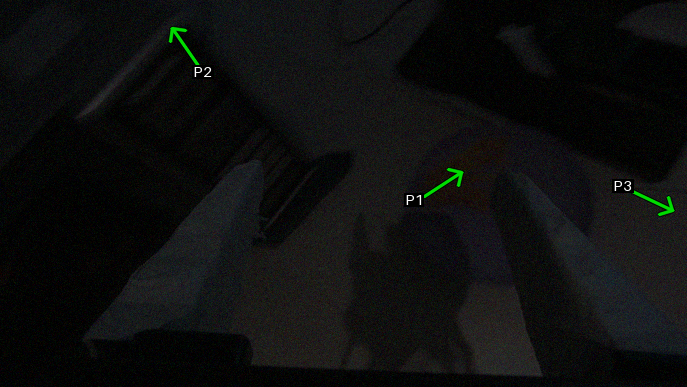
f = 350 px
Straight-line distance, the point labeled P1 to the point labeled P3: 21.4 cm.
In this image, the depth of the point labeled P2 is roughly 24.1 cm.
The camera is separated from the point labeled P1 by 42.6 cm.
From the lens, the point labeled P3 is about 35.8 cm away.
